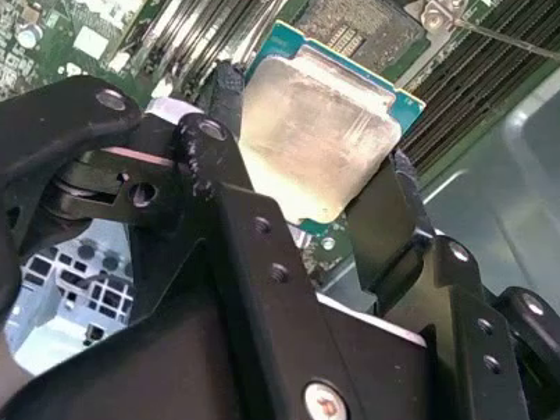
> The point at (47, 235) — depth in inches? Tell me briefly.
3.7 in from the camera.
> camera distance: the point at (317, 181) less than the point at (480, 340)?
no
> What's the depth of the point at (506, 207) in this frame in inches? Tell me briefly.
Close to 9.9 in.
